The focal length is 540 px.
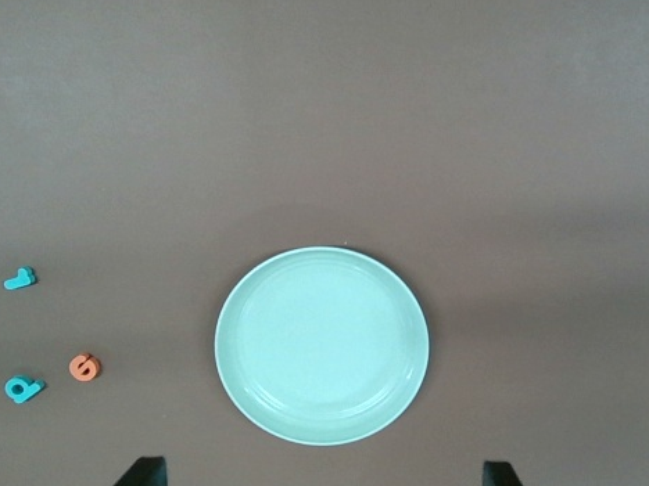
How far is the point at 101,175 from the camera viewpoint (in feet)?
1.627

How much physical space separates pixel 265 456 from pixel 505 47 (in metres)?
0.447

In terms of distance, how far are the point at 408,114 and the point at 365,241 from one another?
0.388ft

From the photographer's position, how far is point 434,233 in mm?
485

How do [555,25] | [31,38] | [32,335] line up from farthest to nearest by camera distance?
[32,335] → [31,38] → [555,25]

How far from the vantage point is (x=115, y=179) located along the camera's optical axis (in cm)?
49.6

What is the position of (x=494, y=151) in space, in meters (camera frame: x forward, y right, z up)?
(0.469, 0.150, 0.081)

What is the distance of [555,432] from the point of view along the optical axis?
510 millimetres

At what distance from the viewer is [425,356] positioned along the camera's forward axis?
476 mm

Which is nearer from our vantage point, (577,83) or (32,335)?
(577,83)

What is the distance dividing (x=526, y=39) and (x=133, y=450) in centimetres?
53.8

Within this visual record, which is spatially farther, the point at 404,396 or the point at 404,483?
the point at 404,483

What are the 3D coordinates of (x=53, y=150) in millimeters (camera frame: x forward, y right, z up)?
(495, -237, 81)

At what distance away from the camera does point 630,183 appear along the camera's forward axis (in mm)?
466

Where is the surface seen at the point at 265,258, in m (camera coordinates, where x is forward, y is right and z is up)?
(0.501, -0.053, -0.015)

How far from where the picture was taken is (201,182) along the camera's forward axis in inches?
19.36

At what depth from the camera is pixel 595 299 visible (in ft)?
1.593

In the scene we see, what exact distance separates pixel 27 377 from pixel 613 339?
0.571m

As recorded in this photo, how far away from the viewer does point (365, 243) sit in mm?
492

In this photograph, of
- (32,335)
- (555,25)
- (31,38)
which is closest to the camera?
(555,25)

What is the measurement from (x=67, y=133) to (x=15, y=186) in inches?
2.72

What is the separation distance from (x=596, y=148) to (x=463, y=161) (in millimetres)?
119

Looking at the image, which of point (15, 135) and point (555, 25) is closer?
point (555, 25)
